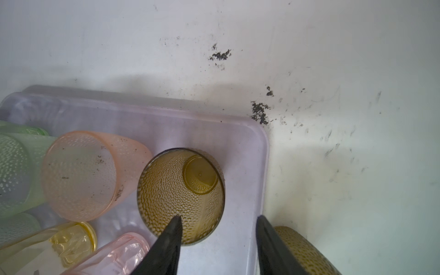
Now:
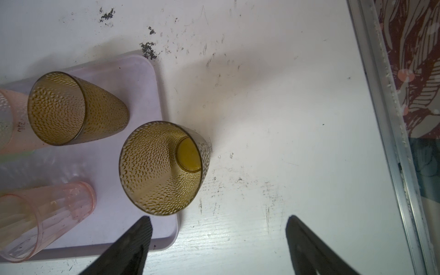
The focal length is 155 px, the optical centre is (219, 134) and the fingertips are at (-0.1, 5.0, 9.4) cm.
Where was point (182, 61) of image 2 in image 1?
[297, 139]
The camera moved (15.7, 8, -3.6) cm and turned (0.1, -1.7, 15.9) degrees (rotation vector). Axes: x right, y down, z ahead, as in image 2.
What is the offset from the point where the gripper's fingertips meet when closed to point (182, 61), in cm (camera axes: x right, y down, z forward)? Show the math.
In image 1: (297, 139)
Lens distortion: small
Without the rotation = (297, 139) rotated by (-0.1, 1.7, -15.9) degrees = (301, 117)
Parallax in x = 301 - 182 = 119 px
Pixels from centre = 301 - 219 = 82 px
Depth = (focal length * move right - pixels from centre * move ahead) / parallax = (155 * 15.7 - 82 * (-3.6)) / 119 = (2433.5 - (-295.2)) / 119 = 2728.7 / 119 = 22.9 cm
Right of the camera ≈ -5.5 cm
Down from the camera ≈ -10.2 cm
Offset = (right, down, depth) - fingertips = (-5.5, -10.2, 22.9) - (-0.1, 5.0, 9.4) = (-5.4, -15.2, 13.5) cm
Between the fingers? no
